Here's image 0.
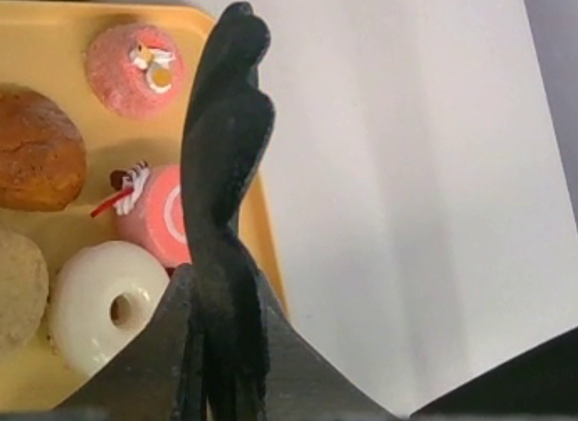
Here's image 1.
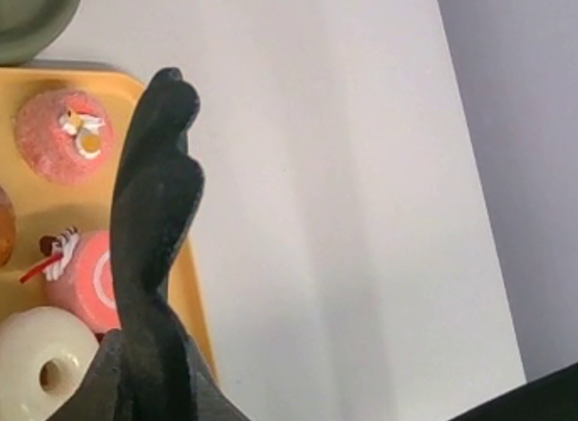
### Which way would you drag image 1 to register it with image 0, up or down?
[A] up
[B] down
A

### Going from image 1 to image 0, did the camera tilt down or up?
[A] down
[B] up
A

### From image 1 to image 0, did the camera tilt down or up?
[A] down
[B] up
A

